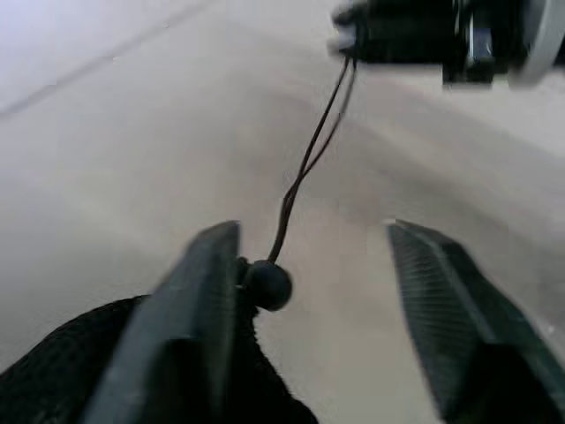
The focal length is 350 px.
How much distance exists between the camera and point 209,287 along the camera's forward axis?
70 millimetres

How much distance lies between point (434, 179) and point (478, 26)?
0.323 ft

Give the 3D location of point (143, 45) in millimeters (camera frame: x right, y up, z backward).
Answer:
(-104, 126, -259)

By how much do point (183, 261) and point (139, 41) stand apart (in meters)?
0.25

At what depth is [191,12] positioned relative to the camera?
30.0cm

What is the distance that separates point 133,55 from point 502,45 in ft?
0.76

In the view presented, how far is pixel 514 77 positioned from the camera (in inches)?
6.31

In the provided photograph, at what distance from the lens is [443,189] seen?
0.736ft

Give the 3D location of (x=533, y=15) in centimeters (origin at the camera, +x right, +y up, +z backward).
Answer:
(10.6, 8.4, -14.6)

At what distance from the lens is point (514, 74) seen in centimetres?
15.9

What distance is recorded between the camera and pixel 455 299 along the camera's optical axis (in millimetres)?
67

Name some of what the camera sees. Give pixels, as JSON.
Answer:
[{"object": "cord bead", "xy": [266, 283]}]

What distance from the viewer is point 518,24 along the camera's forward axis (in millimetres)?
150

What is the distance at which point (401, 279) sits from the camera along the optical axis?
0.10 meters

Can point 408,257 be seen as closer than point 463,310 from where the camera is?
No
